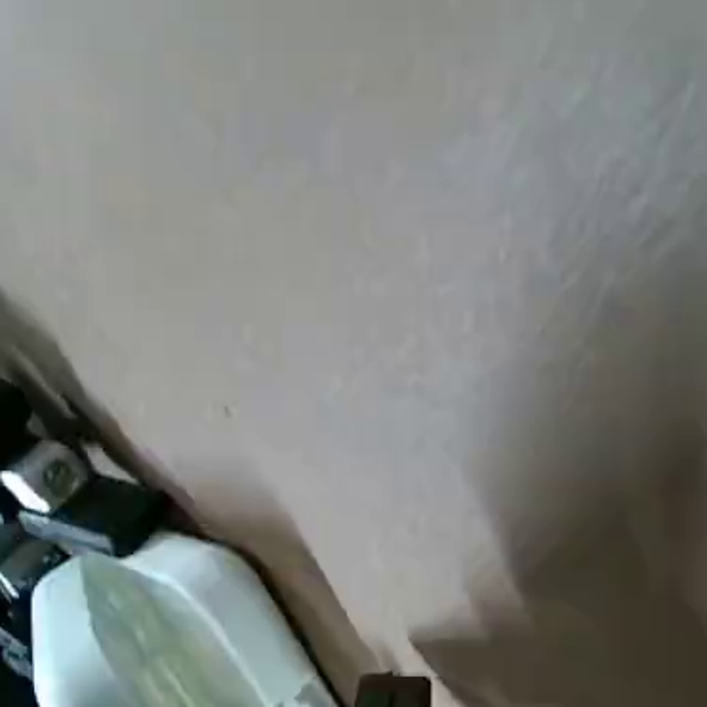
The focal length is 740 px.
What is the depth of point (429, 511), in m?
0.12
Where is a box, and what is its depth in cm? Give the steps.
Location: (162, 666)
Endpoints: (36, 697), (303, 649)
Size in the image = sqrt((303 - 36)^2 + (697 - 649)^2) = 271 px
Actual size ≈ 6.7 cm
Distance from the camera = focal length * actual size / size in the image = 740 * 6.7 / 271 = 18.3 cm
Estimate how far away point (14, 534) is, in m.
0.22
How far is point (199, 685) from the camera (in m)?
0.21
